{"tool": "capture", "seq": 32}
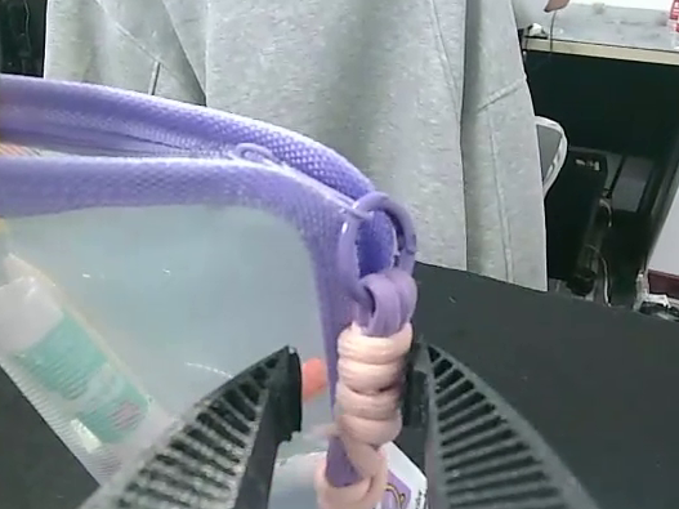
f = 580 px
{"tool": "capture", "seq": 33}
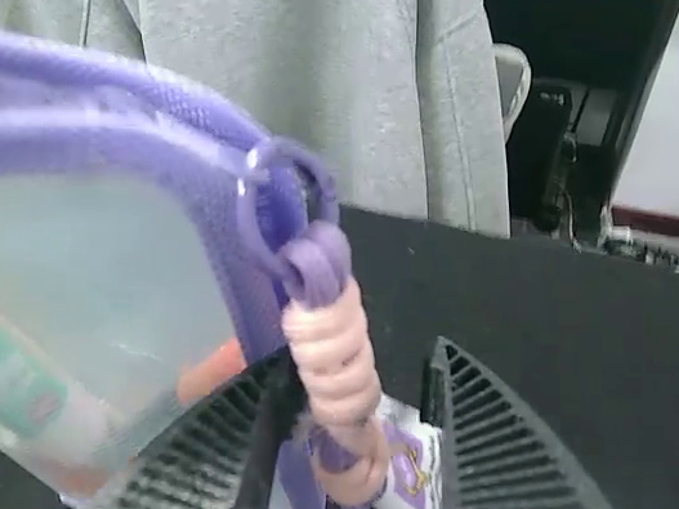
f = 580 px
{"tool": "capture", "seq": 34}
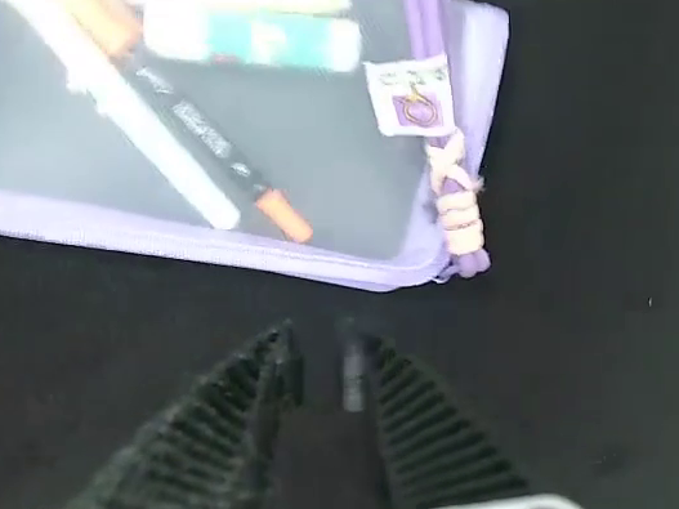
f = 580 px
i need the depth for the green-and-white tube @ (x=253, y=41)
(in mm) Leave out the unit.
239

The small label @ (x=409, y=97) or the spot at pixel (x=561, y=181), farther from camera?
spot at pixel (x=561, y=181)

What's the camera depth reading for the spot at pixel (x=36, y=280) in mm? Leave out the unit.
233

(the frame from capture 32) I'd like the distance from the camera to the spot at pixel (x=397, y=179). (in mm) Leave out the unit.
548

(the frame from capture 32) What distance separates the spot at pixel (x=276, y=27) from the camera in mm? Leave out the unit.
528

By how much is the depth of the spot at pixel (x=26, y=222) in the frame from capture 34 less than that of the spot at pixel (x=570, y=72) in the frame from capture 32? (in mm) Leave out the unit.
1315

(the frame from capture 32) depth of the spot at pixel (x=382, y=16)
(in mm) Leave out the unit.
500

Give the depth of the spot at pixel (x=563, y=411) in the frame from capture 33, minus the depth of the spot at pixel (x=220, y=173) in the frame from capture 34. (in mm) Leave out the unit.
43

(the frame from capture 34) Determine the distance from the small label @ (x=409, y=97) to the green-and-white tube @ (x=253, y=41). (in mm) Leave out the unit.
68

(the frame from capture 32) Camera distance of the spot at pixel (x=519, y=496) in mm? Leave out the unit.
85

